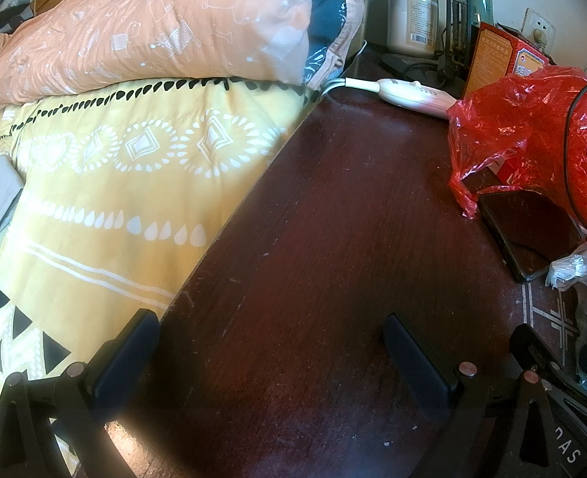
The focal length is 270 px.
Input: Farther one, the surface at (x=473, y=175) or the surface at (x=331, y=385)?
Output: surface at (x=473, y=175)
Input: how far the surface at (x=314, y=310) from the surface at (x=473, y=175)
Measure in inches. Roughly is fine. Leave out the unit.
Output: 7
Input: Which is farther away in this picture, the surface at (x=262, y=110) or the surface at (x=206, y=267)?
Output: surface at (x=262, y=110)
